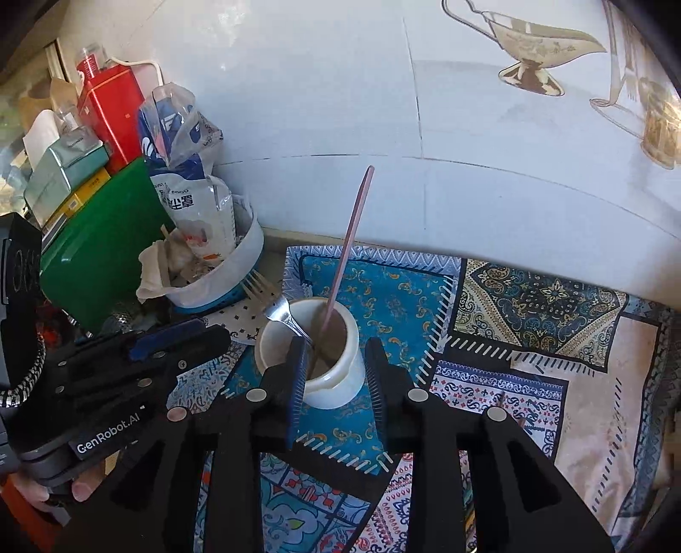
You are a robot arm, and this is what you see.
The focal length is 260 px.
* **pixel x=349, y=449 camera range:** 22.6 centimeters
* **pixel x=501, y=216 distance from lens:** 21.7 centimeters
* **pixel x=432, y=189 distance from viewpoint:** 23.8 centimeters
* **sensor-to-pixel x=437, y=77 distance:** 14.9 centimeters
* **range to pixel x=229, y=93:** 23.8 centimeters
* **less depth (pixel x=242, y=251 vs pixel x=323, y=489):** pixel x=323, y=489
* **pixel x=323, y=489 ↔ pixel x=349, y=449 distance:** 5.2 centimeters
